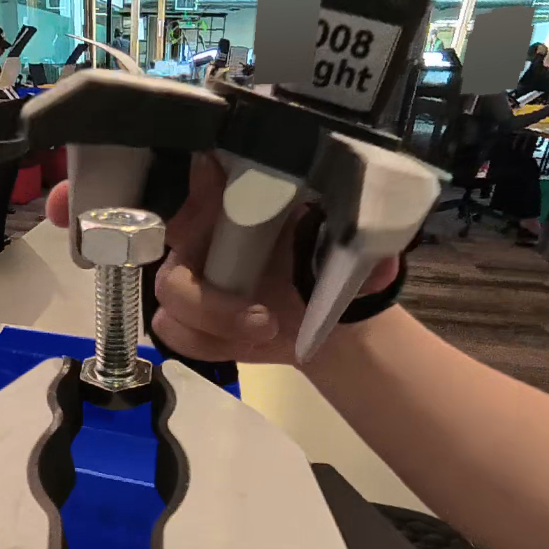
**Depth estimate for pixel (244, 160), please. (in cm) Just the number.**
22.5

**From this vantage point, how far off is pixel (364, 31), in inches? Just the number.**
9.8

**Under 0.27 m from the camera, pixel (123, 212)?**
Yes.

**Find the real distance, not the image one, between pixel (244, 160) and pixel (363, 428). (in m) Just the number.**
0.174

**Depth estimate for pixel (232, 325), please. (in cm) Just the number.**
22.6

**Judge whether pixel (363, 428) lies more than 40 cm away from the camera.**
No.

